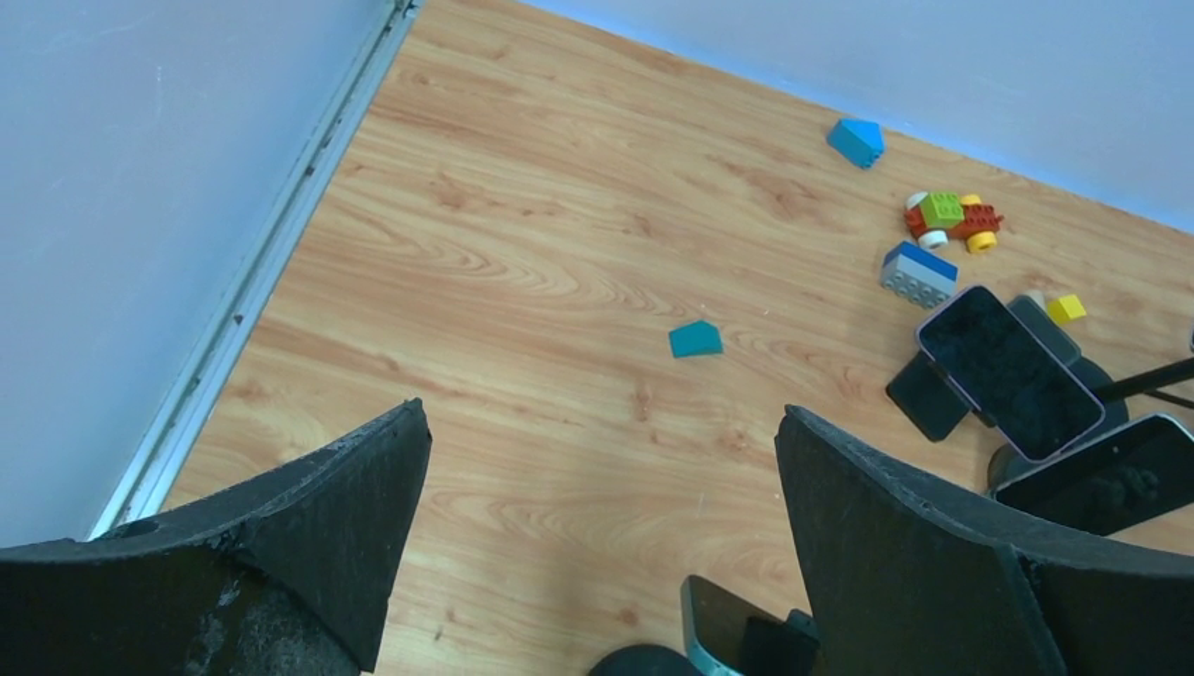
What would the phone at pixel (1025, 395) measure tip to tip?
around 149 mm

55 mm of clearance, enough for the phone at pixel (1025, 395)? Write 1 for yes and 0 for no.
0

